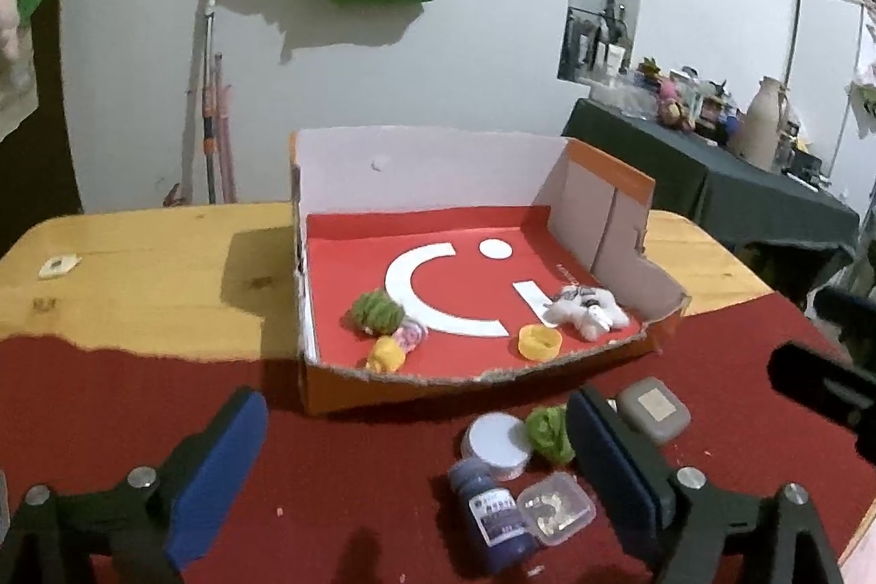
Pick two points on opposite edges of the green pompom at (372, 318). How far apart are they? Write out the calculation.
True size: about 2.8 cm
Opposite edges: (362, 329), (391, 298)
Size in the image = sqrt((391 - 362)^2 + (329 - 298)^2) = 42 px
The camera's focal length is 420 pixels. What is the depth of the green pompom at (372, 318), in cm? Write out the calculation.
Distance from the camera = focal length * true size / size in the image = 420 * 2.8 / 42 = 28.0 cm
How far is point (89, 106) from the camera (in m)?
1.015
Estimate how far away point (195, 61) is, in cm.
103.6
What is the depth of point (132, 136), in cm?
111.6
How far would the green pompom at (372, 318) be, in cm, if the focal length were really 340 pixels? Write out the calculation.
Distance from the camera = focal length * true size / size in the image = 340 * 2.8 / 42 = 22.7 cm
